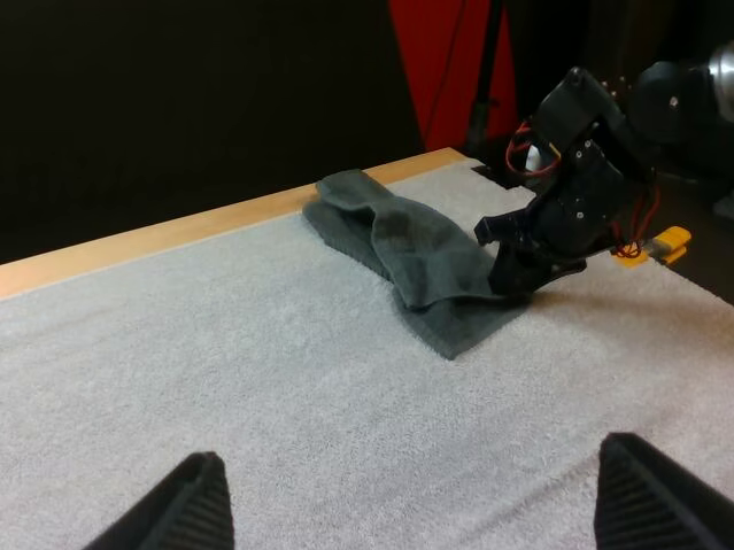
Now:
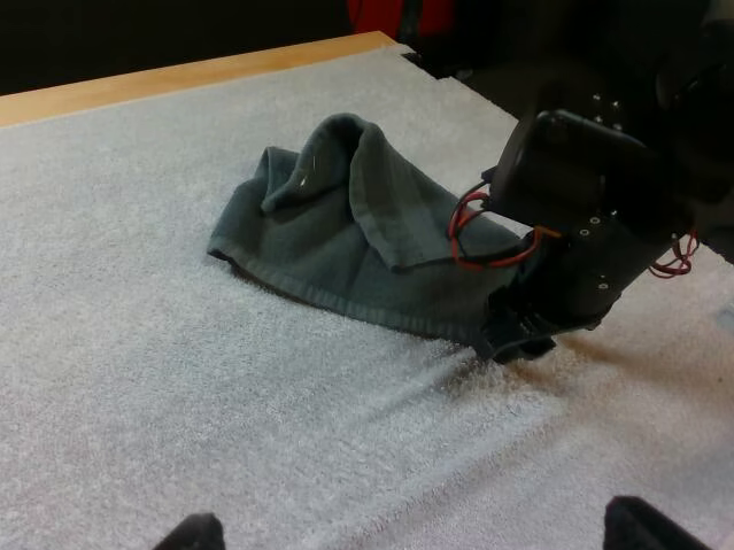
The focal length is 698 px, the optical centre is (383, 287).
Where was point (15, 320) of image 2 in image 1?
[127, 448]
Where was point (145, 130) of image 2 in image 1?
[239, 259]
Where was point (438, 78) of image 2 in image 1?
[508, 188]
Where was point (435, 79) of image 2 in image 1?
[505, 190]
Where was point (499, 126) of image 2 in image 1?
hidden
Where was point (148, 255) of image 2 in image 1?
[245, 378]
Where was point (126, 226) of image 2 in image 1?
[225, 352]
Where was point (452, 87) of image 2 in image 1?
[522, 196]
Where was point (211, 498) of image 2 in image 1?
out of view
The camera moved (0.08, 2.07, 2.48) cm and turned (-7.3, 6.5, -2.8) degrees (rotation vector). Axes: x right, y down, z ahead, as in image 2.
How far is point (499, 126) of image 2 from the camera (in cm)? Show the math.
In image 1: hidden, so can't triangulate
Depth ≈ 78.0 cm
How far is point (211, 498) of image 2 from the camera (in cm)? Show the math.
In image 1: out of view, so can't triangulate
Depth ≈ 43.5 cm
